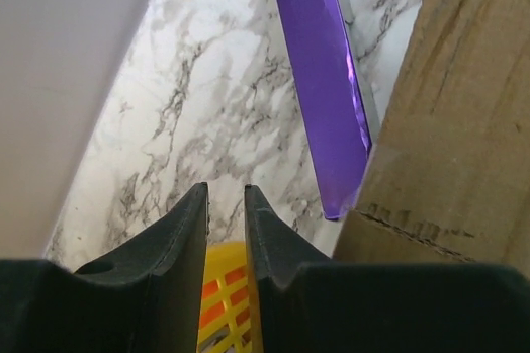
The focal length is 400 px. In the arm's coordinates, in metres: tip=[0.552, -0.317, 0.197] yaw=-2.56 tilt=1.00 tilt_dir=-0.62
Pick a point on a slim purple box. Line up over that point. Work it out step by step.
Slim purple box: pixel (337, 104)
Spot straight below the gripper: (323, 175)
Gap right in the image: about 0.010 m
Gap up in the image: about 0.045 m
Image right, in the arm's axes = (cos(yaw), sin(yaw)) = (cos(-2.56), sin(-2.56)) = (-0.836, -0.549)
Image up, in the arm's axes = (-sin(yaw), cos(yaw)) = (0.549, -0.836)
Move = gap right * image right + gap up * image up = 0.010 * (-0.836, -0.549) + 0.045 * (0.549, -0.836) = (0.016, -0.043) m
Goal = tip + move = (0.552, -0.317) + (0.016, -0.043) = (0.568, -0.360) m
Distance to move = sqrt(0.016^2 + (-0.043)^2) = 0.046 m
Lined up before the move (within 0.02 m)? 0.046 >= 0.02, so no
